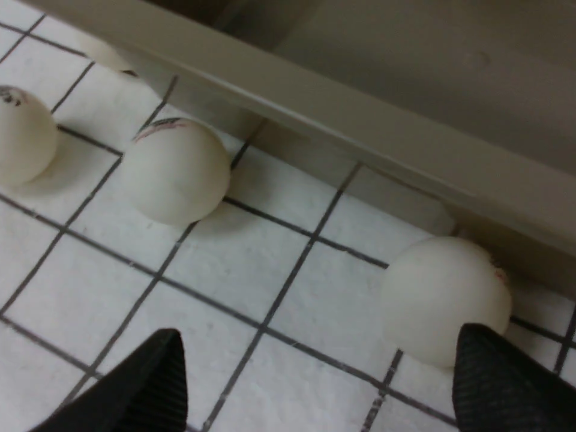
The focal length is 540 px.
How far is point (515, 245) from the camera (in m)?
0.165
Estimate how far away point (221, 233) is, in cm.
21.3
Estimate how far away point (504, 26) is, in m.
0.245
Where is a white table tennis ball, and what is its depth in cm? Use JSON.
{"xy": [445, 290], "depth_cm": 15.9}
